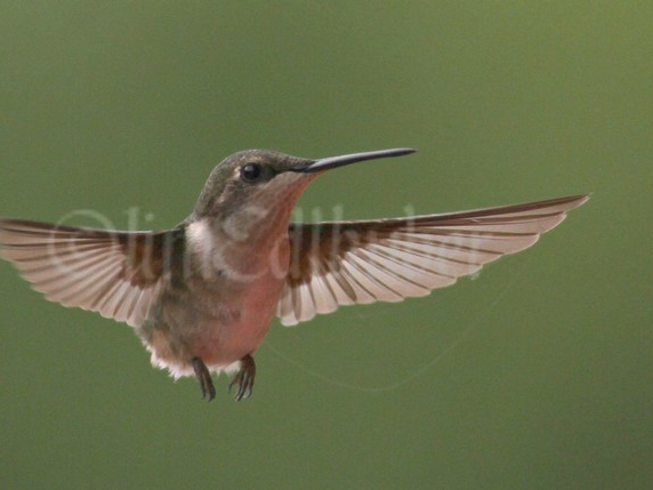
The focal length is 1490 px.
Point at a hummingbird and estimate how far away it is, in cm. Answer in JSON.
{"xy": [259, 263], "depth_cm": 20.4}
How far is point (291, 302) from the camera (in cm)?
23.9
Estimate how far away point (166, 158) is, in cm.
29.8
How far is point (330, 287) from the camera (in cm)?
23.8
